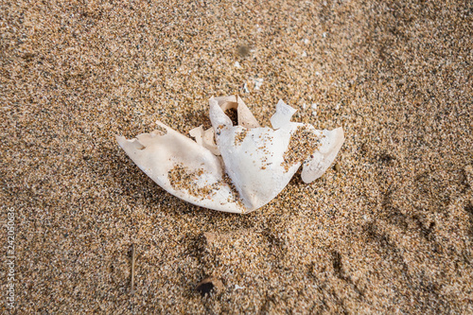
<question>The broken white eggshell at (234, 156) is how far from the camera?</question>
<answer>85 mm</answer>
